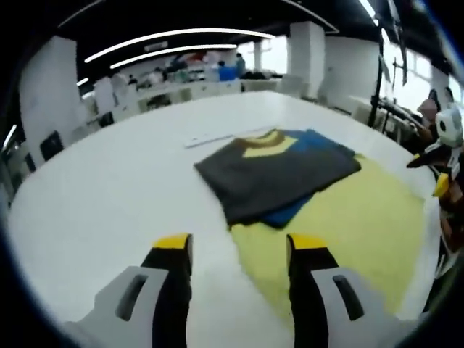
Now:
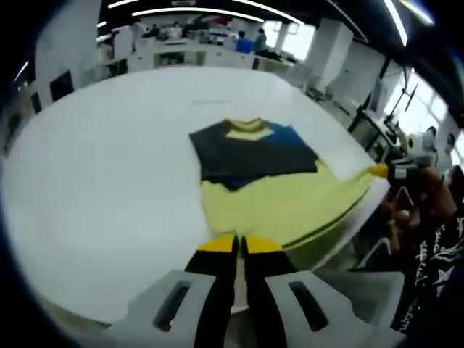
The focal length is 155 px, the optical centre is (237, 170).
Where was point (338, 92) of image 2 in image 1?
[331, 92]
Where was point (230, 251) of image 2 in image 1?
on the gripper
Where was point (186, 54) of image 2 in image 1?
[171, 96]
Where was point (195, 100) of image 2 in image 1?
[190, 142]
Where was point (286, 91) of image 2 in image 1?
[295, 104]
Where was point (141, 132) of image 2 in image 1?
[114, 215]
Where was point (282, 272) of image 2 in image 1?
on the gripper
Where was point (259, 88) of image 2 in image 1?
[267, 108]
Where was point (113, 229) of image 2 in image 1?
out of view
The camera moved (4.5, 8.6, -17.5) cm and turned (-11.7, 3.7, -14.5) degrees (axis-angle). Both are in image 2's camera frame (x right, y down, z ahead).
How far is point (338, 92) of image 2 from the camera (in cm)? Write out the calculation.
Match in image 1: (331, 92)
Lens distortion: too large to triangulate
Estimated depth ~ 319.6 cm
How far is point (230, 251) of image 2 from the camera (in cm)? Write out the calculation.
Match in image 1: it moves with the camera, so can't triangulate
Estimated depth ~ 8.6 cm
